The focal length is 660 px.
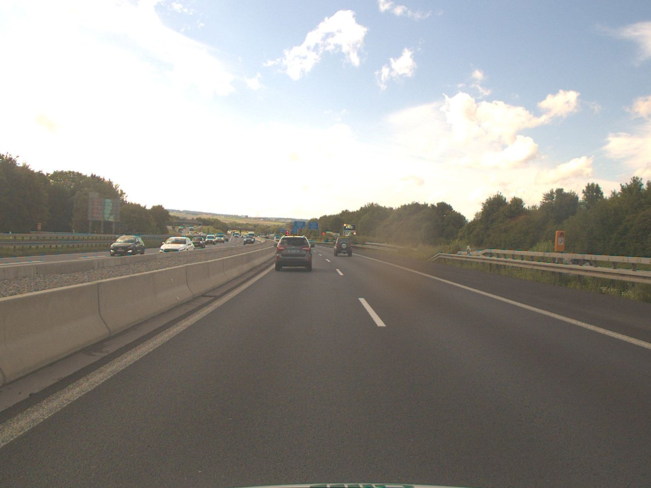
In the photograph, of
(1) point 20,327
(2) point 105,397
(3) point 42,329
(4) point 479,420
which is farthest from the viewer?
(3) point 42,329

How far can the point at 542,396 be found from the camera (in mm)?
6597

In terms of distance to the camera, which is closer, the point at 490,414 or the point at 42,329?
the point at 490,414

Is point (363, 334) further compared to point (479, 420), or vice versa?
point (363, 334)

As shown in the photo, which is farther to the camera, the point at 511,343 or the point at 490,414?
the point at 511,343

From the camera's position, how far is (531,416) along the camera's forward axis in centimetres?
587

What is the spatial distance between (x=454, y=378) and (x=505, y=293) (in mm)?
12409

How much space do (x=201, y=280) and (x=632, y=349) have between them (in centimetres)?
1274

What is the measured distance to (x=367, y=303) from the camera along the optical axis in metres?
16.2

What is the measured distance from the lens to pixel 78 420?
18.5ft

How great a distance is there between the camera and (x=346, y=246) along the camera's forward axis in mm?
61049

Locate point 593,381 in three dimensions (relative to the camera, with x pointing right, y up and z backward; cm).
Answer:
(299, -147, -733)

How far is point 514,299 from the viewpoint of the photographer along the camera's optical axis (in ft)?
57.9

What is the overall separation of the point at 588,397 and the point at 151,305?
29.7 feet

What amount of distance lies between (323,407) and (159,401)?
1.56 meters

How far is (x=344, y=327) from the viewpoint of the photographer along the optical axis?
38.4 feet

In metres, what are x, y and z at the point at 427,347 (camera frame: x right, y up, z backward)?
(1.49, -1.44, -9.62)

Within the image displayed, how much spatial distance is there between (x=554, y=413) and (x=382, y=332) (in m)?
5.30

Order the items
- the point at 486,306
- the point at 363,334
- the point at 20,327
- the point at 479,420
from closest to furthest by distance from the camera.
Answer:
the point at 479,420 → the point at 20,327 → the point at 363,334 → the point at 486,306

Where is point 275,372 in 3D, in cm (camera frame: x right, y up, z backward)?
(-58, -144, -772)

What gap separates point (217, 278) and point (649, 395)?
1700cm

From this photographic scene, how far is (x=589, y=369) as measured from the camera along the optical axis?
8008 millimetres

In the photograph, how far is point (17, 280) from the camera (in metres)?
12.2
